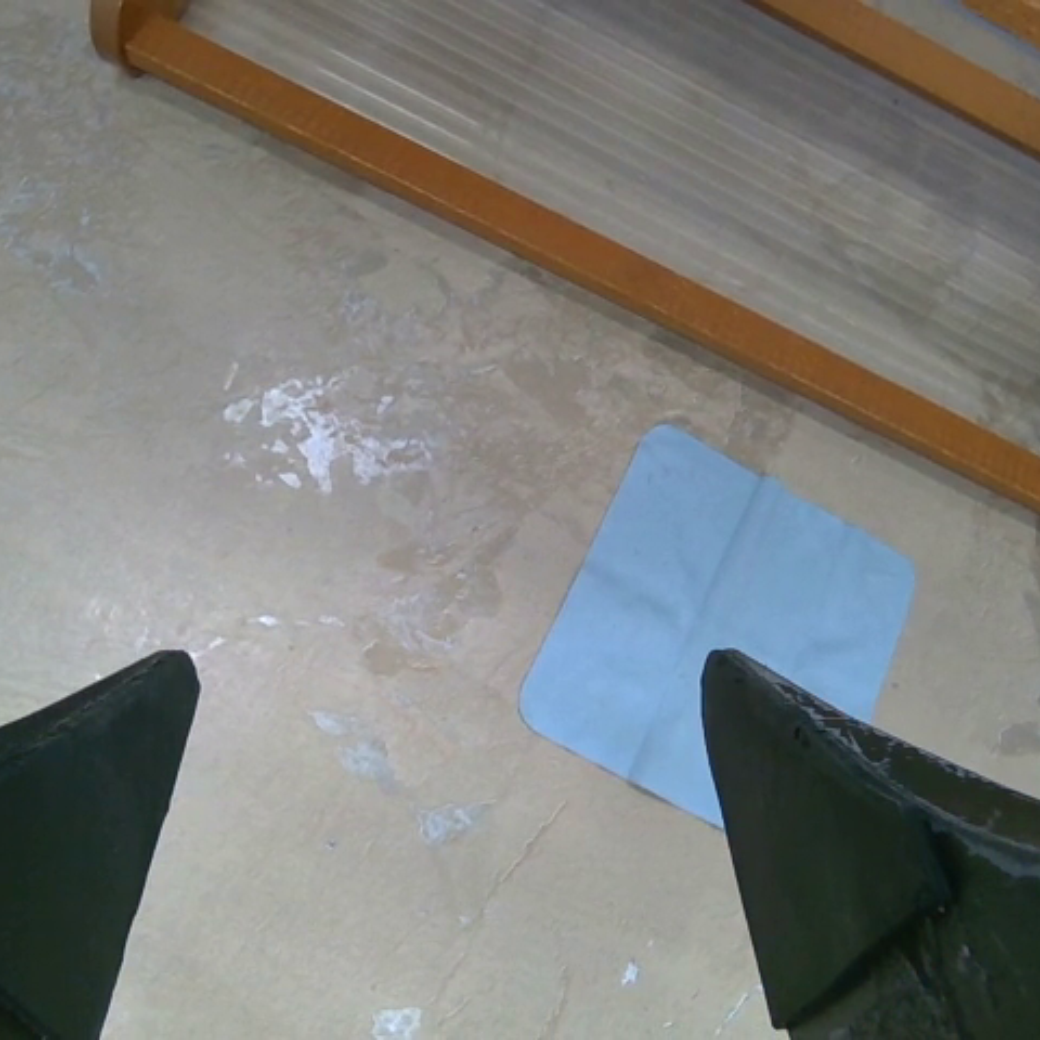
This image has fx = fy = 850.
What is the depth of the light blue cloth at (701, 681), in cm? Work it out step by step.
Actual size ≈ 13.5 cm
Edge pixels: (646, 789), (797, 499)
Size in pixels = √((797 − 646)² + (789 − 499)²) = 327 px
Depth = focal length × actual size ÷ size in pixels = 850 × 13.5 ÷ 327 = 35.1 cm
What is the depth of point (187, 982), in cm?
27.7
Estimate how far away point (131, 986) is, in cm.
27.4
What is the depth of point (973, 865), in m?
0.067
